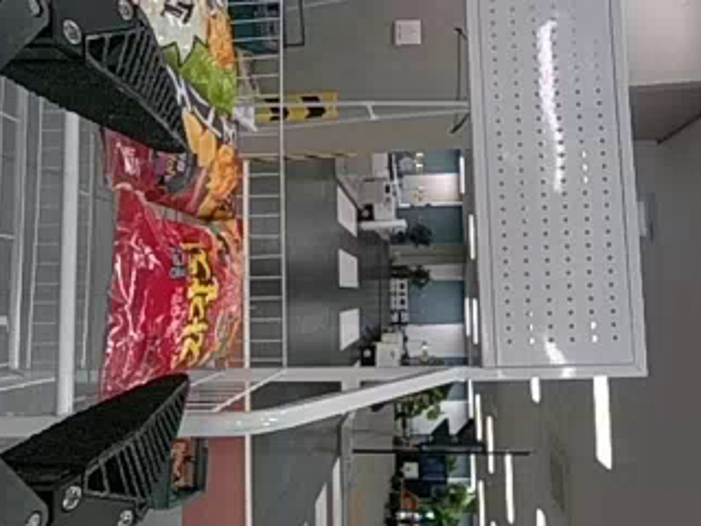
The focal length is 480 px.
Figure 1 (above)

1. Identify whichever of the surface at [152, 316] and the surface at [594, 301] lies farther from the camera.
The surface at [594, 301] is deeper.
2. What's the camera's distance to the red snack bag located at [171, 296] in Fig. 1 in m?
I'd say 0.40 metres.
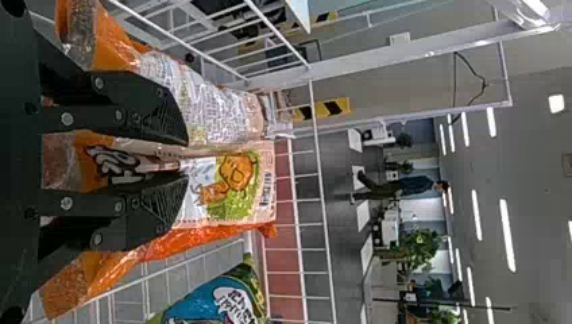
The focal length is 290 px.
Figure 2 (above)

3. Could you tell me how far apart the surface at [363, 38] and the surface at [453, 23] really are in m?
Estimated: 0.52 metres.
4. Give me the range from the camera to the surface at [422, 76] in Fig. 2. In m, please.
Roughly 1.78 metres from the viewpoint.
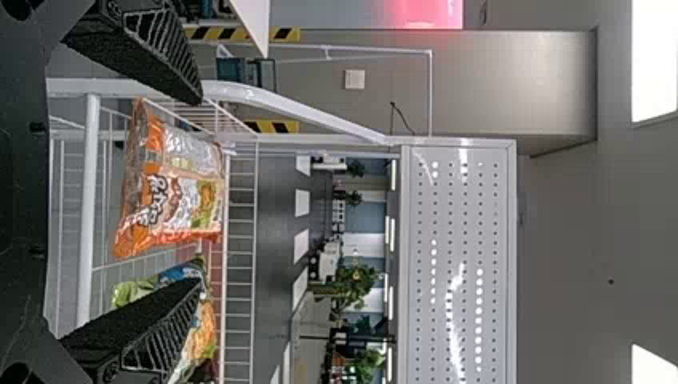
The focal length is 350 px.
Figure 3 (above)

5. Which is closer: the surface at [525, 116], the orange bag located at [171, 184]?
The orange bag located at [171, 184] is closer.
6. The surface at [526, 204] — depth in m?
2.96 metres, roughly.
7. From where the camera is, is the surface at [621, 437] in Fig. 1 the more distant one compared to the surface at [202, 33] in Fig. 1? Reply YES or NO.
YES
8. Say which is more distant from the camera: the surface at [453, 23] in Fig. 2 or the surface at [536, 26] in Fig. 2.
That would be the surface at [453, 23] in Fig. 2.
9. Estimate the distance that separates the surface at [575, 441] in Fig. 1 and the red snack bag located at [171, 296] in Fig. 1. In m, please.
approx 5.08 metres
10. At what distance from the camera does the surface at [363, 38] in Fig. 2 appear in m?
Depth: 1.90 metres.
